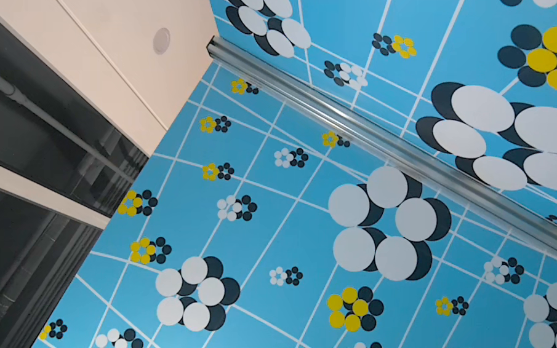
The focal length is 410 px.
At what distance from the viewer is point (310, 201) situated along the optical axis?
2.610 feet

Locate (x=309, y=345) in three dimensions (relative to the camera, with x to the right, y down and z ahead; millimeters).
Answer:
(61, 292, 715)

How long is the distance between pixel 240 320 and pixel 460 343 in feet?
1.316

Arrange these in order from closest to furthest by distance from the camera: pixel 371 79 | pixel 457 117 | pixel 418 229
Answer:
pixel 457 117, pixel 371 79, pixel 418 229

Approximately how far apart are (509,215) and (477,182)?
80 mm

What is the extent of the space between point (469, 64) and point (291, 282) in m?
0.447

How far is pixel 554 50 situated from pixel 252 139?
53.7cm

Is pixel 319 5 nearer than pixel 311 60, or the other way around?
pixel 319 5

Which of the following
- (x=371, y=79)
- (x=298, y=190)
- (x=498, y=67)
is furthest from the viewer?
(x=298, y=190)

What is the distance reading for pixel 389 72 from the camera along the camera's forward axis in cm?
65.5

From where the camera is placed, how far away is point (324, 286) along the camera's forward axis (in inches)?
29.24

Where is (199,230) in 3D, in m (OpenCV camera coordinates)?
(-0.146, 0.106, 0.808)

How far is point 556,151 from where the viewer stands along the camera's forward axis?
1.832ft

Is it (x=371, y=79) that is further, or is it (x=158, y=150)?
(x=158, y=150)

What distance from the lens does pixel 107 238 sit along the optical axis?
82.3cm

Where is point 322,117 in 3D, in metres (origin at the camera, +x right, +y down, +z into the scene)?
(0.092, -0.099, 0.829)

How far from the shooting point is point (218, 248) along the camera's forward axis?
793 mm

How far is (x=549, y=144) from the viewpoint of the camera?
55.4 cm

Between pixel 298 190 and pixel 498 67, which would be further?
pixel 298 190

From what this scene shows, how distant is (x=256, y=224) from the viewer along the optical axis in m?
0.797

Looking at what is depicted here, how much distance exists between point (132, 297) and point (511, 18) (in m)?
0.728

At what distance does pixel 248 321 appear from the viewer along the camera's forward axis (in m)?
0.744

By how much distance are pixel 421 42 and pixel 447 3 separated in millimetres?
76
